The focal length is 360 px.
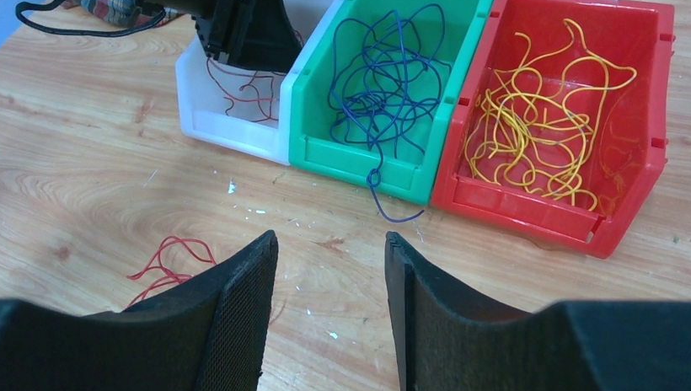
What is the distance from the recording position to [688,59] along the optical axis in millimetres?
319

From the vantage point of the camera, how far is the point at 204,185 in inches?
13.80

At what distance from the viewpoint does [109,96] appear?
1.435ft

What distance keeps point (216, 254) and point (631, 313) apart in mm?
316

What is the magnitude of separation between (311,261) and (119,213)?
0.206 m

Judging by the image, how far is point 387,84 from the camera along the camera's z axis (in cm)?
35.8

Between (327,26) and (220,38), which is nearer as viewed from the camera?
(220,38)

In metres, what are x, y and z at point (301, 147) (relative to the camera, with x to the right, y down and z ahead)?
(-0.036, -0.039, 0.296)

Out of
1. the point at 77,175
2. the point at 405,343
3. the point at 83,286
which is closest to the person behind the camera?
the point at 405,343

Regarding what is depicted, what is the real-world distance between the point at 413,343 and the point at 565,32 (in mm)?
304

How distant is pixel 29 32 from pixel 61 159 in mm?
286

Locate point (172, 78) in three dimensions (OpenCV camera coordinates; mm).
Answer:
(-207, -140, 431)

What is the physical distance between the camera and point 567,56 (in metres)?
0.300

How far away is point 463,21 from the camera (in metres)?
0.314

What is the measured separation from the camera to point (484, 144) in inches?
11.93

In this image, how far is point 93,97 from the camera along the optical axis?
442 mm

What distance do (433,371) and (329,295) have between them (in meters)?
0.221

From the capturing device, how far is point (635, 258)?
254mm

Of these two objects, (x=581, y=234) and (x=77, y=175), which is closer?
(x=581, y=234)

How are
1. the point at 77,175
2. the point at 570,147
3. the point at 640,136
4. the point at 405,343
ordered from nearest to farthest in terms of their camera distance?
the point at 405,343 < the point at 640,136 < the point at 570,147 < the point at 77,175

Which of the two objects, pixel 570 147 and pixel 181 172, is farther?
pixel 181 172

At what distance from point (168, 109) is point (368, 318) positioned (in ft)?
1.048

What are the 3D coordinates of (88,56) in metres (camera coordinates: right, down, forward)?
(-0.346, -0.186, 0.482)
